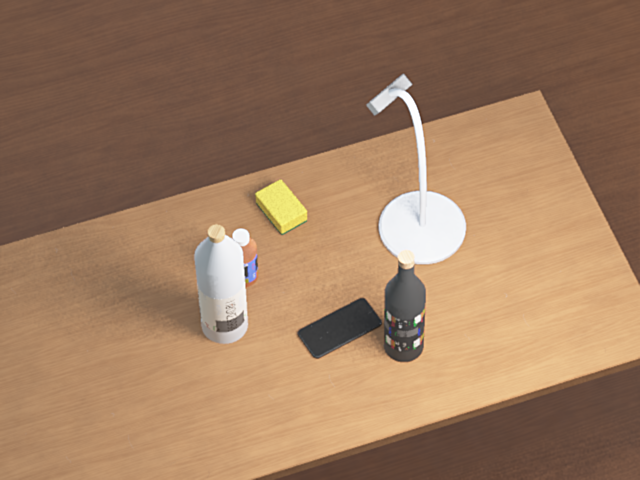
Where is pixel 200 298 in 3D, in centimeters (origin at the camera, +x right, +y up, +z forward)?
(-22.2, -10.9, 431.3)

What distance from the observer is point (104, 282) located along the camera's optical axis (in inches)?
176.52

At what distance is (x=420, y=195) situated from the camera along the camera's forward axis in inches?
174.85

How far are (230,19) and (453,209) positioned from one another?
1367 millimetres

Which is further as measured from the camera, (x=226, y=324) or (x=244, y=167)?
(x=244, y=167)

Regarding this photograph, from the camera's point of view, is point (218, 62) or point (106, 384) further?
point (218, 62)

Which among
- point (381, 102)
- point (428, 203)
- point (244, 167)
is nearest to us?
point (381, 102)

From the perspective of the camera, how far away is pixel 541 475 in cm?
500.2

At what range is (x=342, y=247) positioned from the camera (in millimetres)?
4522

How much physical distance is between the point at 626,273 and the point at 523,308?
217mm

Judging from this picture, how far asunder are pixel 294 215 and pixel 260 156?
98.7cm

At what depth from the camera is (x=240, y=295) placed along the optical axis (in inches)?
169.22

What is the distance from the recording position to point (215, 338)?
439.1cm

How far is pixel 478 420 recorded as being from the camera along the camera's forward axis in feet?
16.668

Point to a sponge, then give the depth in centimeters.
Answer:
(281,207), 453.3 centimeters

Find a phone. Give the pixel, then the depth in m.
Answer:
(339, 328), 4.407 m

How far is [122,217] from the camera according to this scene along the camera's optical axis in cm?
456.9

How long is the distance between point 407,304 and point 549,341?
33.8 centimetres

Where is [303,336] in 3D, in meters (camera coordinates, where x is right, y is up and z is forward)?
(-0.031, -0.183, 4.398)
